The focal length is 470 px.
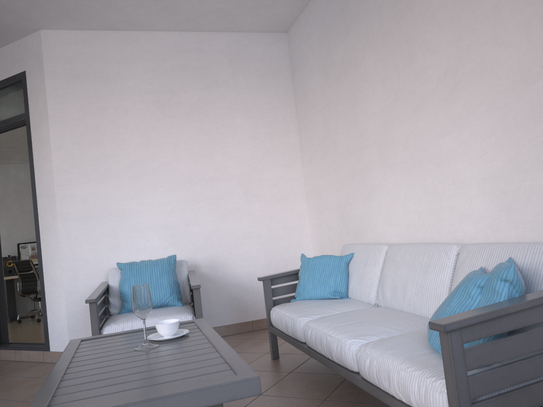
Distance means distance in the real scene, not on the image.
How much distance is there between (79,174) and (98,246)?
2.14 feet

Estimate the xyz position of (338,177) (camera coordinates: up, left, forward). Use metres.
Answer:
(0.22, -0.56, 3.95)

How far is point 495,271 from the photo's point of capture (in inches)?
64.6

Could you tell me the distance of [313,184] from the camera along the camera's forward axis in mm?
4486

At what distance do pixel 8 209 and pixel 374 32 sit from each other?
294 inches

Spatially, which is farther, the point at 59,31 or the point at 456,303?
the point at 59,31

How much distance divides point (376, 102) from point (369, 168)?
1.57 ft

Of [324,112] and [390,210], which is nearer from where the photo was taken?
[390,210]

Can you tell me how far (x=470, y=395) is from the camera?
1.44 metres

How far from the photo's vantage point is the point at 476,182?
241 cm

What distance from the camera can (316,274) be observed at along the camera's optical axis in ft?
10.8

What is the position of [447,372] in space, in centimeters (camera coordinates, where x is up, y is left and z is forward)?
(-53, -55, 146)

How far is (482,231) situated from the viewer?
94.5 inches

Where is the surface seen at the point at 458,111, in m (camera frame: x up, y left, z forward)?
(0.49, -0.99, 2.48)

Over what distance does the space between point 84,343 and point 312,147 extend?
2733 mm

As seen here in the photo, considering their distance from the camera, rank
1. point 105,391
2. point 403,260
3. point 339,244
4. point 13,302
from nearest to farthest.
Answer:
point 105,391 < point 403,260 < point 339,244 < point 13,302

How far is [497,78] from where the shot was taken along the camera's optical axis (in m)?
2.21

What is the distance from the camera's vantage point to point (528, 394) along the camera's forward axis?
1.50m

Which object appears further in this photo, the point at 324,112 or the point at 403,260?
the point at 324,112

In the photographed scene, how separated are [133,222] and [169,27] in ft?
6.02

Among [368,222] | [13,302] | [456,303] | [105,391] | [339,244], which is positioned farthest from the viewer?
[13,302]

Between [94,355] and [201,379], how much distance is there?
0.77 metres

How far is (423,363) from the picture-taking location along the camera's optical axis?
1.68m
